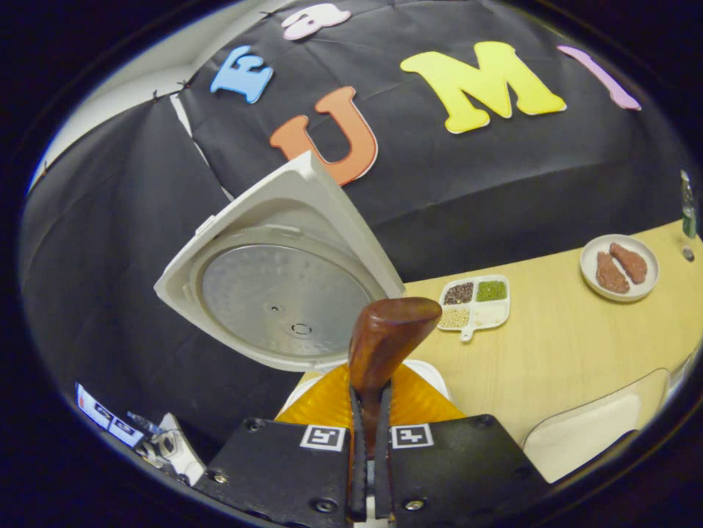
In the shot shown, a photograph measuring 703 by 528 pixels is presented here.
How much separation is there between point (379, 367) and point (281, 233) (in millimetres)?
113

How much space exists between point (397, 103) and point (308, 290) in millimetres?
586

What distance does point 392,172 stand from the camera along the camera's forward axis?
0.568 m

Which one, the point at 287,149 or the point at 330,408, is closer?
the point at 330,408

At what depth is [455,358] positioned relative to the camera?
36.0 centimetres

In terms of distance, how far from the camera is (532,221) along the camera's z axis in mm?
463

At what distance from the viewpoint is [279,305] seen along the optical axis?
0.647 feet

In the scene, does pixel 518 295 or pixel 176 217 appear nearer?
pixel 518 295

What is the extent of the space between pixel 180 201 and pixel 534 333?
1067mm

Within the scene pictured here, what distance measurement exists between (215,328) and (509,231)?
25.89 inches

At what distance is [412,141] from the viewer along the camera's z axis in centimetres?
50.8

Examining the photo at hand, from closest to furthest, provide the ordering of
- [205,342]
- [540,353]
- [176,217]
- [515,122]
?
[540,353]
[515,122]
[176,217]
[205,342]

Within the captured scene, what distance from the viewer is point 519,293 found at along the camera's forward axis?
0.392m

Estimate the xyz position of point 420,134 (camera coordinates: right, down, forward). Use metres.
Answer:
(0.168, -0.371, 0.490)

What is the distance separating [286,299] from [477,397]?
0.324 metres

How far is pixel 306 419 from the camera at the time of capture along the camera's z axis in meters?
0.078

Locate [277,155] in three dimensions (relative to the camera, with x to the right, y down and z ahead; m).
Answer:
(-0.220, -0.358, 0.592)

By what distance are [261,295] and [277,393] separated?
3.824 ft

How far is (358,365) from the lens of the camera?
97 mm

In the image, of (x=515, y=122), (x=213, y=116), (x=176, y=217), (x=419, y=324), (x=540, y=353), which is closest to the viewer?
(x=419, y=324)

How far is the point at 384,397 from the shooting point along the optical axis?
93mm

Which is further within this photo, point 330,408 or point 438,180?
point 438,180

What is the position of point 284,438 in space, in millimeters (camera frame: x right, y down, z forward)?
(-24, 67, 56)
